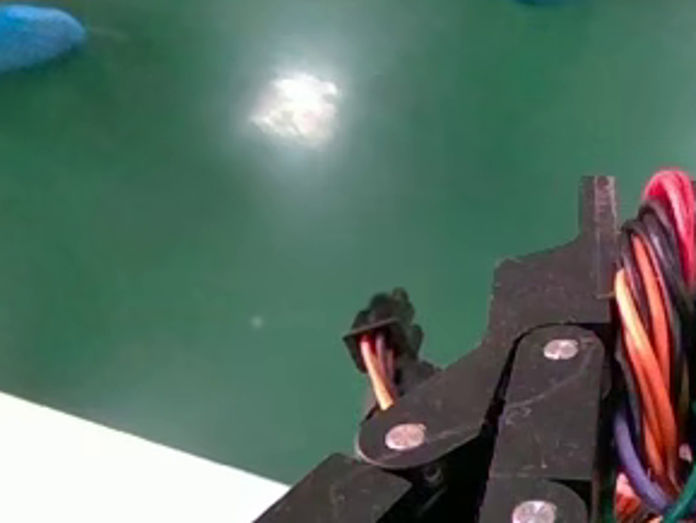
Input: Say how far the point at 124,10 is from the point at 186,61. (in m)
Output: 0.17 meters
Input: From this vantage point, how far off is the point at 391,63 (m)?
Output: 1.83 meters
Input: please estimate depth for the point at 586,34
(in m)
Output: 1.90 meters
